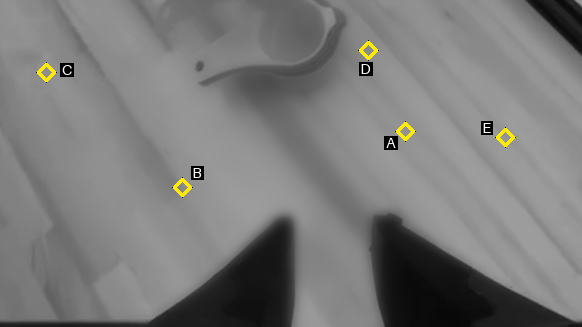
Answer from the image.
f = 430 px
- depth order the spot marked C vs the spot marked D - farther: the spot marked C
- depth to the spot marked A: 40.9 cm
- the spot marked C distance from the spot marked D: 36.9 cm
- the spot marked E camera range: 39.2 cm
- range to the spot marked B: 44.1 cm
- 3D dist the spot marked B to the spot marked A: 23.2 cm
